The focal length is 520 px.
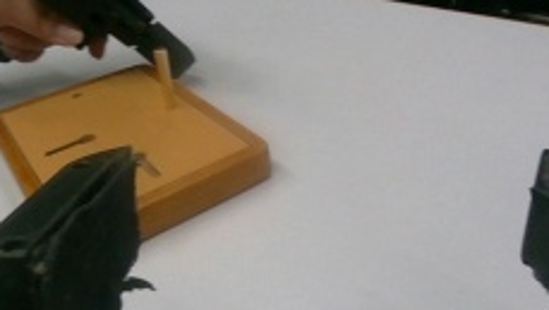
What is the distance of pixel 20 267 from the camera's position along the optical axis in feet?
0.206

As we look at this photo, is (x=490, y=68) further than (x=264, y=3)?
No

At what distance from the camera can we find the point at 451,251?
0.782ft

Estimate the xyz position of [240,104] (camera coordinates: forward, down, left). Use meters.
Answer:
(0.381, -0.037, 0.024)

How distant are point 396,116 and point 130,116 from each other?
17.7 cm

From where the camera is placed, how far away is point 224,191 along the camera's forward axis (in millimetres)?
283

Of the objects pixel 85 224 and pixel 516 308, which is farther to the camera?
pixel 516 308

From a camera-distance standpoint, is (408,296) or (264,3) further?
(264,3)

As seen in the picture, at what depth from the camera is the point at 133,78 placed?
0.402 meters

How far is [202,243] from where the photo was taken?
25.8 cm

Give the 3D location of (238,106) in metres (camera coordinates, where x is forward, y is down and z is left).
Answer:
(0.378, -0.035, 0.026)

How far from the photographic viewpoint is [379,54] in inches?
17.23

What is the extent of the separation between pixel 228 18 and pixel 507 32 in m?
0.274

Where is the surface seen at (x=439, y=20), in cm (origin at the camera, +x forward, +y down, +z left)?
(49.5, -12.8, -15.8)

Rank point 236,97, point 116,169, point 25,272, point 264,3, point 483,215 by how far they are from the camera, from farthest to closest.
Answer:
point 264,3, point 236,97, point 483,215, point 116,169, point 25,272

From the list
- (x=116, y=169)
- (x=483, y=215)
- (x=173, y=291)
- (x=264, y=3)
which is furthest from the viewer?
(x=264, y=3)

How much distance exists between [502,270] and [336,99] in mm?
182

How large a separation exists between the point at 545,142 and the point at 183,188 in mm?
210

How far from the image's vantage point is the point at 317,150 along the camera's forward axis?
32.0cm

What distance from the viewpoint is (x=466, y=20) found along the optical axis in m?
0.489

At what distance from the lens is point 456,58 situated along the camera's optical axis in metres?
0.414

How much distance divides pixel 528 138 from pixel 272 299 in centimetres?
19.0

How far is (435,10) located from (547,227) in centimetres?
46.8
